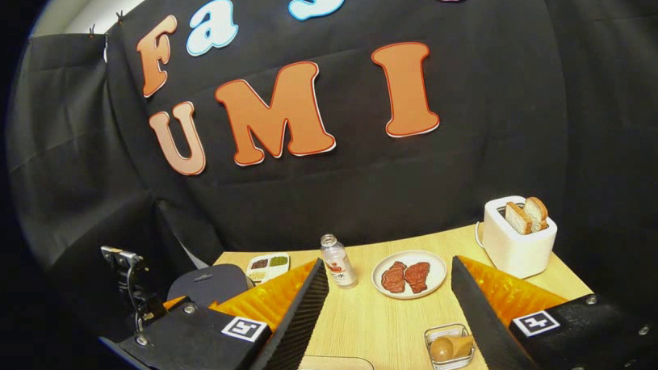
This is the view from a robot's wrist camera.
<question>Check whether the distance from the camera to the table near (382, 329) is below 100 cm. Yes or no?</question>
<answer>yes</answer>
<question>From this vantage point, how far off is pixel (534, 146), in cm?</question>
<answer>Estimated at 65.2 cm.</answer>
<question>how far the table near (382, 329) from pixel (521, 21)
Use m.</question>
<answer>roughly 1.073 m</answer>
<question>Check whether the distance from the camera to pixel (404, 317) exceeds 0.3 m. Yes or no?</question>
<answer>yes</answer>
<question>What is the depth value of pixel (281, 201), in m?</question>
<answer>Roughly 0.903 m.</answer>
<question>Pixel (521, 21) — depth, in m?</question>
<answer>The camera is 0.482 m from pixel (521, 21).</answer>
